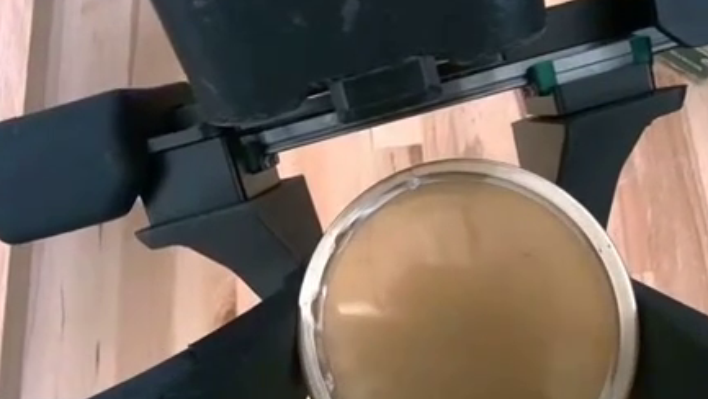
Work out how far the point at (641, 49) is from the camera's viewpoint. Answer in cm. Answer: In camera coordinates, the point at (641, 49) has a depth of 12 centimetres.
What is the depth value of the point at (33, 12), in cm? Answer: Relative to the camera, the point at (33, 12) sits at a depth of 26 centimetres.
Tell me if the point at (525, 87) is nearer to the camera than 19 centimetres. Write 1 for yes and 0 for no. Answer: 1
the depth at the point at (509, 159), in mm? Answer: In this image, the depth of the point at (509, 159) is roughly 335 millimetres.
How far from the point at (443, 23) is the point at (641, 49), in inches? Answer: The distance from the point at (641, 49) to the point at (443, 23) is 3 inches.
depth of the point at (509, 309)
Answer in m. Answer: The point at (509, 309) lies at roughly 0.09 metres from the camera.
